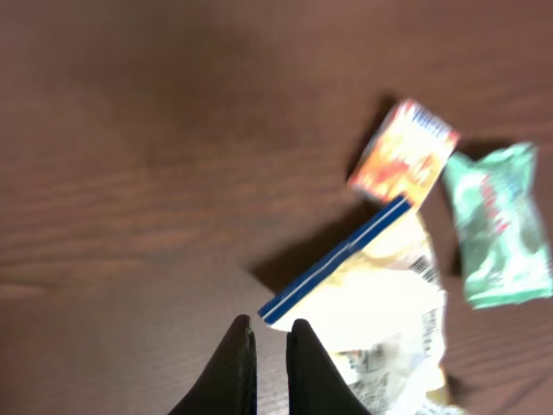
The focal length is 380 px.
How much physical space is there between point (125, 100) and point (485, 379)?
15.12 inches

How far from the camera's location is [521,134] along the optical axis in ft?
1.154

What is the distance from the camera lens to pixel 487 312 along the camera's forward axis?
12.89 inches

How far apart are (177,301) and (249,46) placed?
0.722 ft

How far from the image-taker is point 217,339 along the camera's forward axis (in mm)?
292

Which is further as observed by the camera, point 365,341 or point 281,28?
point 281,28

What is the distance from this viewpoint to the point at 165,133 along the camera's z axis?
0.303 meters

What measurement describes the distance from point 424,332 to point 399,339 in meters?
0.022

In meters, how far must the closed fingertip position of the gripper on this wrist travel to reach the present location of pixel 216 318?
0.210

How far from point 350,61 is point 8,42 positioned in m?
0.281

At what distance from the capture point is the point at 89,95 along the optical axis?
297 mm

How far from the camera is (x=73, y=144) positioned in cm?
29.1

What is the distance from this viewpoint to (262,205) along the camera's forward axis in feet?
1.010

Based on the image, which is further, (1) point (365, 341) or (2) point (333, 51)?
(2) point (333, 51)

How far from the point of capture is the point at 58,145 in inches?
11.41

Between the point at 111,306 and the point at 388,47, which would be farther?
the point at 388,47

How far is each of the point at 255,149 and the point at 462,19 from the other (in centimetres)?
24.1

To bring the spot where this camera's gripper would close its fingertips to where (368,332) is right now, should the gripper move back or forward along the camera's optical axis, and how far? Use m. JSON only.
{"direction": "forward", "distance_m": 0.182}

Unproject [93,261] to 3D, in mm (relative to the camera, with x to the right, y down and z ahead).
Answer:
(-140, 41, 285)

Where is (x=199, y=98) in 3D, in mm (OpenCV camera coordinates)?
(-63, -90, 310)

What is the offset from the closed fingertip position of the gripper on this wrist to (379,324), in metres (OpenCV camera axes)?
(0.078, 0.053, 0.184)

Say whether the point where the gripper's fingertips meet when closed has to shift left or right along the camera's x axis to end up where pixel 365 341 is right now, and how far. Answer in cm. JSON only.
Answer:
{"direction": "right", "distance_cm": 6.7}

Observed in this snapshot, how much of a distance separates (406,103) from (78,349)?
0.337 metres

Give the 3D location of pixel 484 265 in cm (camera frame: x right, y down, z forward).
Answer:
(16.6, 4.6, 29.7)

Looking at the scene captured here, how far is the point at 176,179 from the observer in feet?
0.985
